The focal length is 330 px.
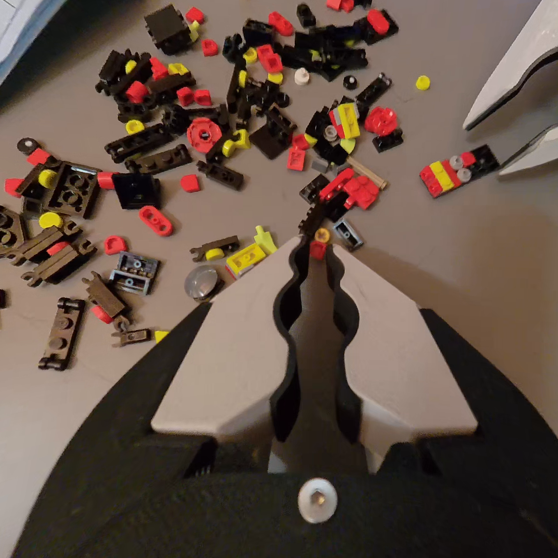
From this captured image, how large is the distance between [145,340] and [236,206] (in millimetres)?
73

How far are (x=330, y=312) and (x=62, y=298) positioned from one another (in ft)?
0.370

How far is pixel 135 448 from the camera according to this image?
65 mm

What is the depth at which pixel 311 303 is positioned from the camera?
0.518ft

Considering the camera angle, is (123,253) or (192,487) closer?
(192,487)

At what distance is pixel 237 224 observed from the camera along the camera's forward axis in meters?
0.165

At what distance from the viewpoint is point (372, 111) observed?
0.570 ft

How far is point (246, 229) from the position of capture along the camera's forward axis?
0.164 meters

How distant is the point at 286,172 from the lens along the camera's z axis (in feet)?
0.565

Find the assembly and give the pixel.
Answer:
(447, 173)

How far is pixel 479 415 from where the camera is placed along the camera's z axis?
0.203 ft

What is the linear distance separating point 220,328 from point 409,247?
11.7 cm

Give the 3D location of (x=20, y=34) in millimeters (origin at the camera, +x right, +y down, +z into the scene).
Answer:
(-110, -106, 158)

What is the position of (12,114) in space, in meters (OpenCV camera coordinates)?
(-0.121, -0.076, 0.171)

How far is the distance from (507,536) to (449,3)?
28.4 centimetres

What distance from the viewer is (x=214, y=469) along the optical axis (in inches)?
2.48
